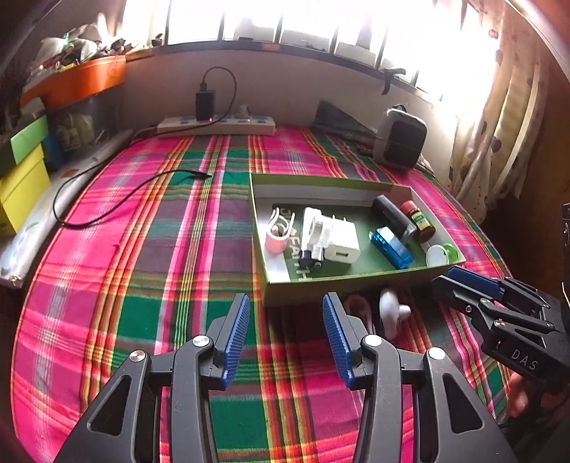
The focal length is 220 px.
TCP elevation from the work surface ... 4 cm
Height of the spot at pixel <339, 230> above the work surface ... 2 cm
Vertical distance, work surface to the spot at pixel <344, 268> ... 0 cm
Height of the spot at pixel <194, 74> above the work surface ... 12 cm
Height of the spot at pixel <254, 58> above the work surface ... 17 cm
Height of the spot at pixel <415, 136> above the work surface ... 9 cm
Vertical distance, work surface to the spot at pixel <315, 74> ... 15 cm
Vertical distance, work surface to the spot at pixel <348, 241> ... 2 cm
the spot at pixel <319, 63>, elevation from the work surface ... 18 cm
